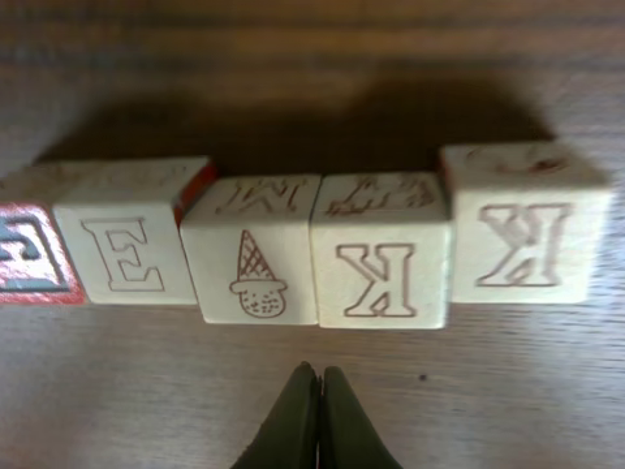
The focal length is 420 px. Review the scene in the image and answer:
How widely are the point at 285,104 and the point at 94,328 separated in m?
0.114

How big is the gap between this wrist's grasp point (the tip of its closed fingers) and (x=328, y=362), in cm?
5.9

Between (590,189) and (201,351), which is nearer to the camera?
(590,189)

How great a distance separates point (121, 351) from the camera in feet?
0.537

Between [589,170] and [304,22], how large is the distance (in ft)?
0.234

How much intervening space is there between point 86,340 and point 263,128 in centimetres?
11.4

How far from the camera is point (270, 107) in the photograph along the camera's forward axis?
110 millimetres

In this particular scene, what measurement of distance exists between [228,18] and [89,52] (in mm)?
39

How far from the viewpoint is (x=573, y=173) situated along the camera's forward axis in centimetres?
8.5

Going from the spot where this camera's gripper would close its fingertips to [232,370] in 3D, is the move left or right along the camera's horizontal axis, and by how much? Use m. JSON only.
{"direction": "left", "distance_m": 0.031}

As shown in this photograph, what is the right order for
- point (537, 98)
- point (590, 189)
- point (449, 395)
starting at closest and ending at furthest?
point (590, 189), point (537, 98), point (449, 395)

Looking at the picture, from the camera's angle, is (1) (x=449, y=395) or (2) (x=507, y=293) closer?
(2) (x=507, y=293)

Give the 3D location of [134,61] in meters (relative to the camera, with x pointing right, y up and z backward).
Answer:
(-0.046, 0.045, -0.109)

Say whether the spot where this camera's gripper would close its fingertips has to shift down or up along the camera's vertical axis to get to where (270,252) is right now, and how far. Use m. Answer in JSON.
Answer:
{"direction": "up", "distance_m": 0.031}

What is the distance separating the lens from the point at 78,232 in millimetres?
100

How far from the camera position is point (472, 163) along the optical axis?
94mm

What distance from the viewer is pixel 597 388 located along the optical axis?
14.2 cm

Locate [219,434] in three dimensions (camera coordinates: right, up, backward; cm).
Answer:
(-4.0, -8.6, -18.1)

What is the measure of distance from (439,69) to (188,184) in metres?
0.067

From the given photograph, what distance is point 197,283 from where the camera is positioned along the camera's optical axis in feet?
0.339

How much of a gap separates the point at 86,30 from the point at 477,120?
102mm

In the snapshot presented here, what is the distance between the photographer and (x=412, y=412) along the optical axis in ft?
0.522

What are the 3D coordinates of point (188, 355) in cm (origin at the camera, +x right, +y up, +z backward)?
(-4.7, -4.6, -16.0)

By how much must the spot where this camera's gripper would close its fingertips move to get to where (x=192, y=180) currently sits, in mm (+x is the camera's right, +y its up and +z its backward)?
(-30, 48, -10)

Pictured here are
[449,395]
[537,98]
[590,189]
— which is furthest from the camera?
[449,395]

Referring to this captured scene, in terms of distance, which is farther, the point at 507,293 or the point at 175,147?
the point at 175,147

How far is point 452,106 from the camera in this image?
104 mm
